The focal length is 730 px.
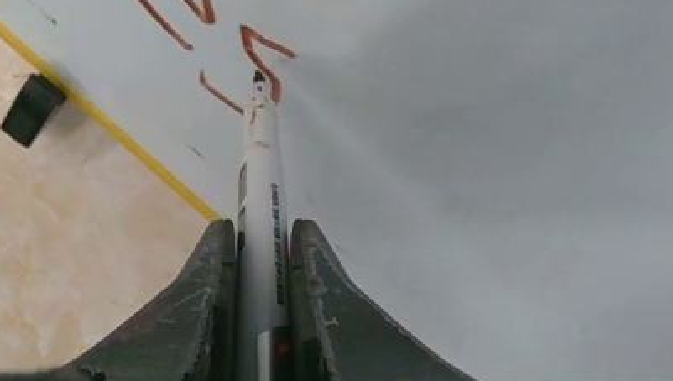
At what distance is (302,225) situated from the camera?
5.33 inches

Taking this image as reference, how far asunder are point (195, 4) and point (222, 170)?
66 millimetres

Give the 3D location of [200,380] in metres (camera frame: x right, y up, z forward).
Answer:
(-0.014, -0.019, 0.074)

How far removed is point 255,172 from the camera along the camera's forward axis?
14.9cm

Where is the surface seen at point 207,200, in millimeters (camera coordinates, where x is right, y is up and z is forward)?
(-47, -3, 260)

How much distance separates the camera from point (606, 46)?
0.480 feet

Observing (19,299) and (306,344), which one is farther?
(19,299)

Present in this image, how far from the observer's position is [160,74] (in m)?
0.222

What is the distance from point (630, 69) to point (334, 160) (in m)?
0.088

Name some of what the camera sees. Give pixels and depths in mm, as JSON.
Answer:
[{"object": "white marker", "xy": [257, 180], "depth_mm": 147}]

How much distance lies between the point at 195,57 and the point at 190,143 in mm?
40

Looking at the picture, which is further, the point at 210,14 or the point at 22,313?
the point at 22,313

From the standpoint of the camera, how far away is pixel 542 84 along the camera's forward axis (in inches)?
6.29

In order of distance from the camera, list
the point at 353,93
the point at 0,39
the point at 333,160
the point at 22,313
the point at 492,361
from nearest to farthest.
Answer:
the point at 353,93
the point at 333,160
the point at 492,361
the point at 0,39
the point at 22,313

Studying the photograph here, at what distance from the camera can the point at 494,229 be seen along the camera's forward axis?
199 mm

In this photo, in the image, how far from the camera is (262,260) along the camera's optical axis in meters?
0.121

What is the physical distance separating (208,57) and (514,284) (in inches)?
4.27

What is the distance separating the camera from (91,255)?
28.9cm
